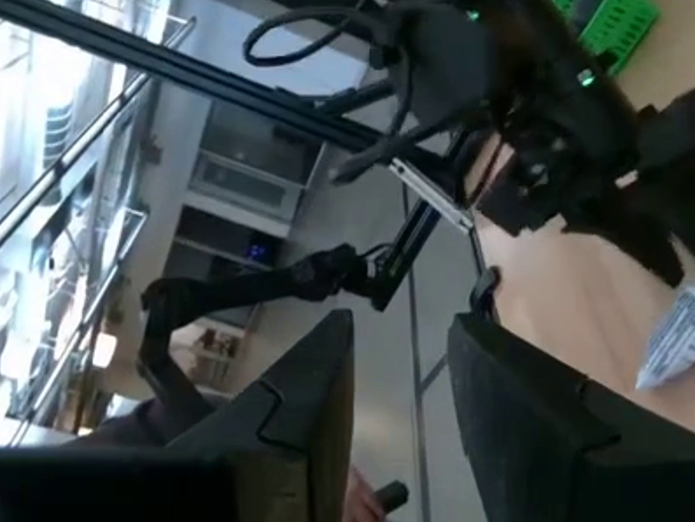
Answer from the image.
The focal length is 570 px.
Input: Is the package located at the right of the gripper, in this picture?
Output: Yes
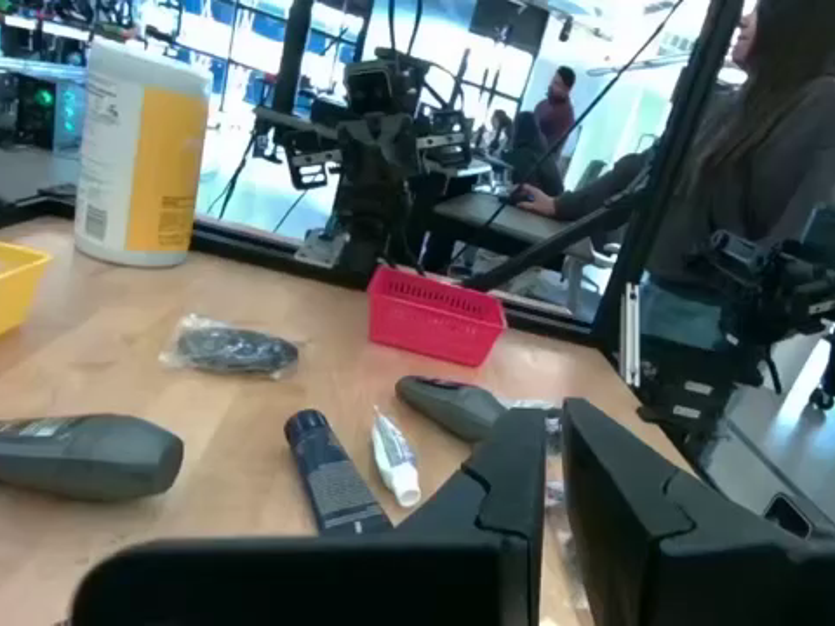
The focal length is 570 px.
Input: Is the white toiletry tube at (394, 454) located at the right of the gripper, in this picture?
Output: No
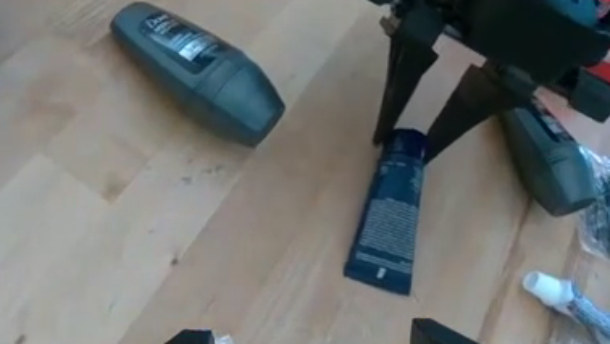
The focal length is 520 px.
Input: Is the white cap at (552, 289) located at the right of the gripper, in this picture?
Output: Yes
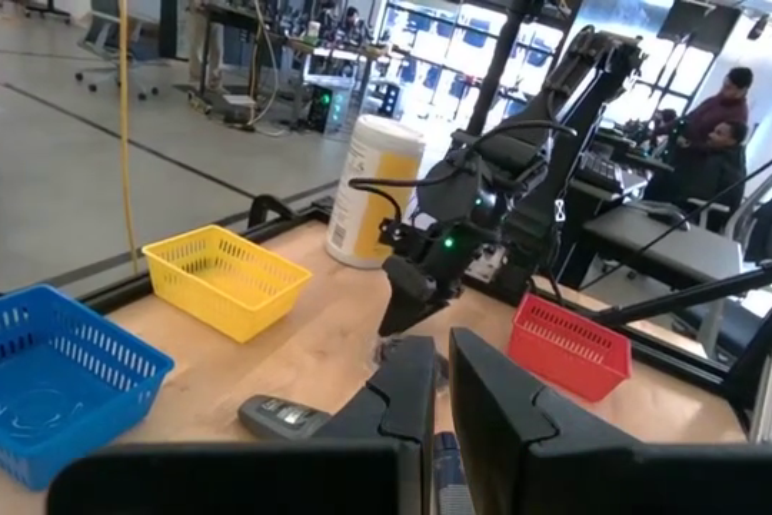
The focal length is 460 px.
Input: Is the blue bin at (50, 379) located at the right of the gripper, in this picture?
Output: No
